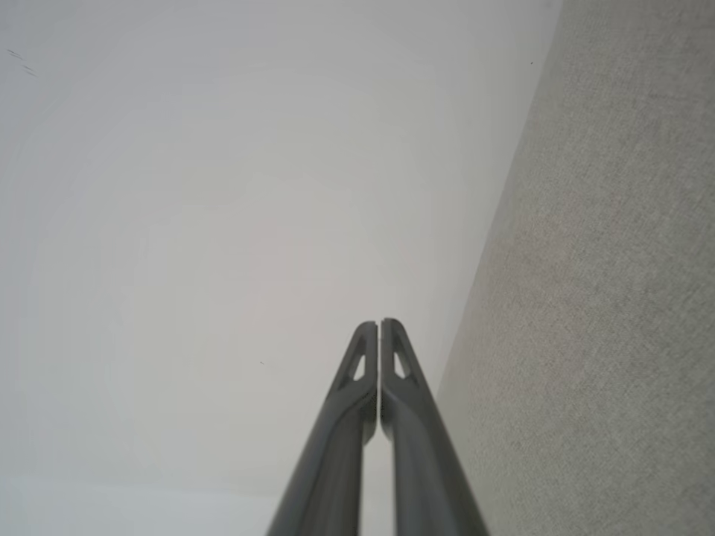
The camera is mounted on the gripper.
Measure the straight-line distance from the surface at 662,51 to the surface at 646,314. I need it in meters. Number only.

0.132

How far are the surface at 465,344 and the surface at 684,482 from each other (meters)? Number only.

0.274

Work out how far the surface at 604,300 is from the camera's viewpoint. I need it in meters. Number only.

0.194

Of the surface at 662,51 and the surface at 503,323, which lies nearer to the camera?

surface at 662,51

